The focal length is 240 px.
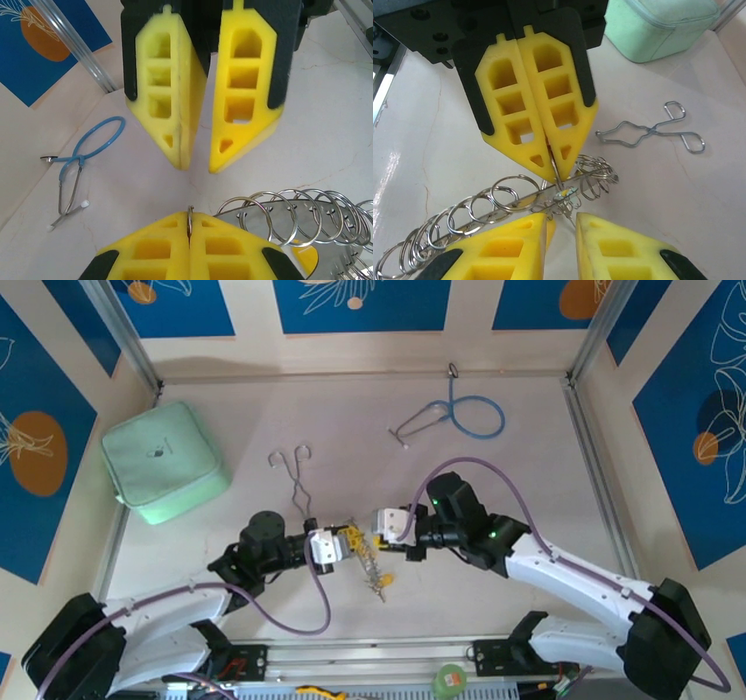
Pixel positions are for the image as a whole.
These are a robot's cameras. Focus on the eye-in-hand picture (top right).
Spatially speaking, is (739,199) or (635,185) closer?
(635,185)

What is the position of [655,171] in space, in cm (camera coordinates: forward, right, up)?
(34.6, 14.1, -4.5)

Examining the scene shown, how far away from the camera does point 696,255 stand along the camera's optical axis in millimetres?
300

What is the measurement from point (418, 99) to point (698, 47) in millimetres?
632

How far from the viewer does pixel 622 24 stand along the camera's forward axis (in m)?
0.43

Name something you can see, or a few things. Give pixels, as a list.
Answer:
- keyring (524, 200)

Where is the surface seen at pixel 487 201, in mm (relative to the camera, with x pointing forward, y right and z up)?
(248, -77, -65)

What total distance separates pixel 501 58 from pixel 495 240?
0.07 metres

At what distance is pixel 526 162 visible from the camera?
0.10 meters

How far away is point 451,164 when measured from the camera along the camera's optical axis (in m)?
0.26

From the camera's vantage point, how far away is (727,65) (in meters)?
0.59

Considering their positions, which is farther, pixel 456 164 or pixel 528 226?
pixel 456 164

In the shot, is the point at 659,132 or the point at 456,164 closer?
the point at 456,164

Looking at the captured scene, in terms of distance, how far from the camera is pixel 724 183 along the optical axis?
0.38 metres

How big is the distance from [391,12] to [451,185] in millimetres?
189

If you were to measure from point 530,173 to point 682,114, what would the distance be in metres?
0.32

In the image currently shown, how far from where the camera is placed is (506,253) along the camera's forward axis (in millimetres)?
73

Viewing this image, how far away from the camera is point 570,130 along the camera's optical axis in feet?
0.34
